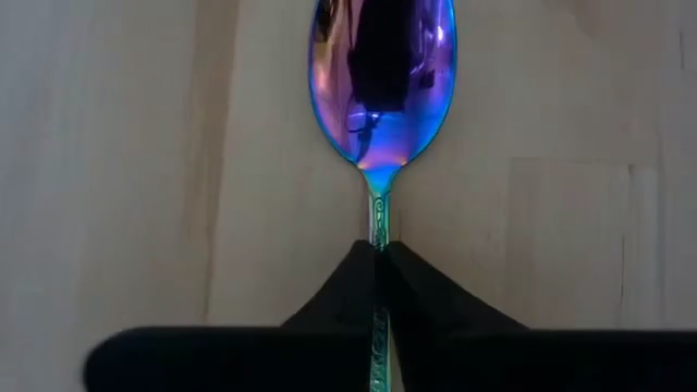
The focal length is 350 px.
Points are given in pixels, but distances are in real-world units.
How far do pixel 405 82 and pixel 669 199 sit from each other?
0.280ft

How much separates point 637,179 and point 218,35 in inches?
5.26

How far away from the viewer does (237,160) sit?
0.107m

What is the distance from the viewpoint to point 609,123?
104mm

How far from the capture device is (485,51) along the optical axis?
10.6 centimetres

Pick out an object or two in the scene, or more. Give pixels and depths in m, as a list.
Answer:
- iridescent purple-blue spoon (380, 81): 0.098 m

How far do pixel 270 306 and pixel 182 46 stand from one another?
84mm

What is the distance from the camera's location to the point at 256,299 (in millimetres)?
105

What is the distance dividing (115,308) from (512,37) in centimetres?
14.5

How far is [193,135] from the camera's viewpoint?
0.351 feet

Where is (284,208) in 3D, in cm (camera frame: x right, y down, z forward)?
(-2.0, 0.3, 10.6)

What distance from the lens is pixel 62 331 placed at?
4.18 inches

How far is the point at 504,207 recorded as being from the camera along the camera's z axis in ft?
0.341

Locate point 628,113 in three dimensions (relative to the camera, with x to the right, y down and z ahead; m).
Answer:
(0.083, -0.025, 0.104)

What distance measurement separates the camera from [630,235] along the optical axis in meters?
0.103
